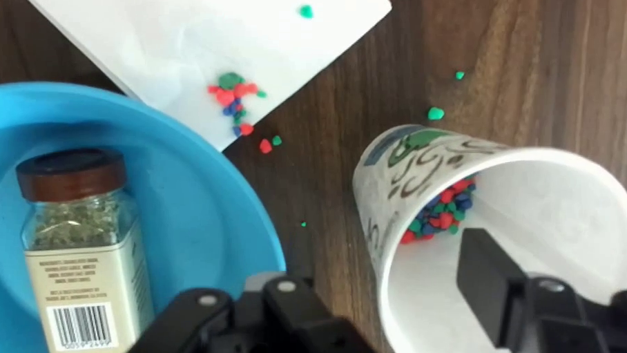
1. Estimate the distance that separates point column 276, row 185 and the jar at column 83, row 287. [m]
0.106 m
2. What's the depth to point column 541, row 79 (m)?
0.271 m
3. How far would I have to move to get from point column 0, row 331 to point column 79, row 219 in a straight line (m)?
0.089 m
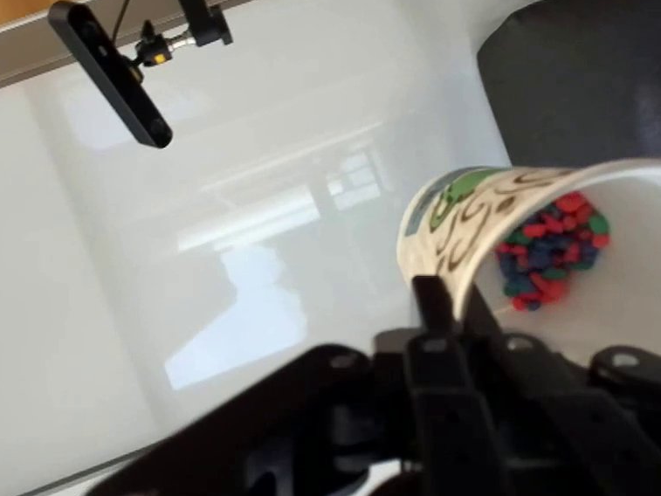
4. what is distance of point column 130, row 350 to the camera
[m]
1.796 m
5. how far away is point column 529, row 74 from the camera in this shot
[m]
1.406 m
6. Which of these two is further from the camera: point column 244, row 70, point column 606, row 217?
Point column 244, row 70
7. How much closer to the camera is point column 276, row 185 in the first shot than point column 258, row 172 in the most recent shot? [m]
1.466 m
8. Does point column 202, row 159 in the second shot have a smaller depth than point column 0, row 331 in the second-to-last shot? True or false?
False
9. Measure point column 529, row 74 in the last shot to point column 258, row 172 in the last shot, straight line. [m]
0.730 m
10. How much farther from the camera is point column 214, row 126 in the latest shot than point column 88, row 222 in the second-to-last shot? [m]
1.501 m
